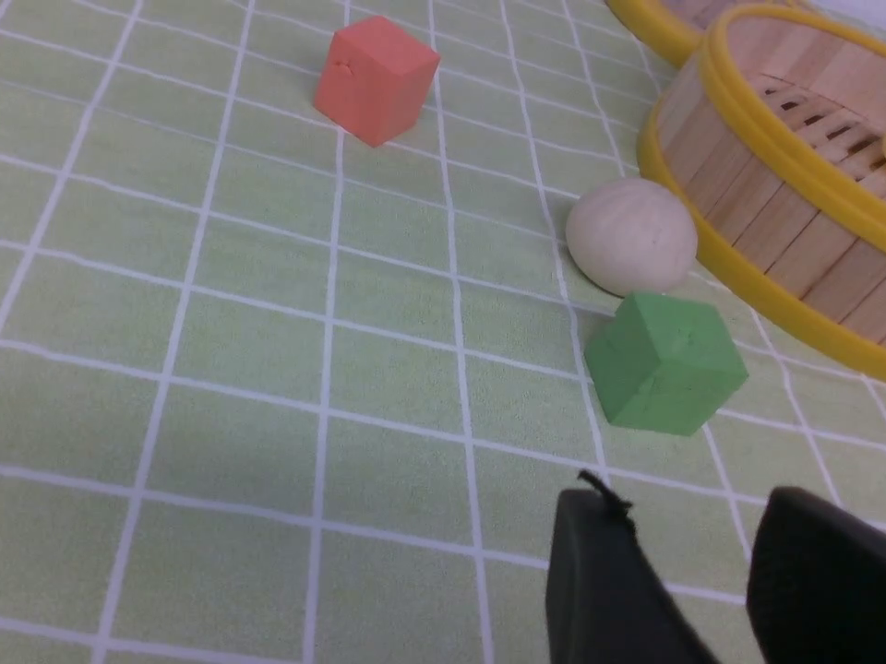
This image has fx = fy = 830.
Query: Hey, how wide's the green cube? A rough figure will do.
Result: 5 cm
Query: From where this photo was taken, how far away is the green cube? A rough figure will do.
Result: 28 cm
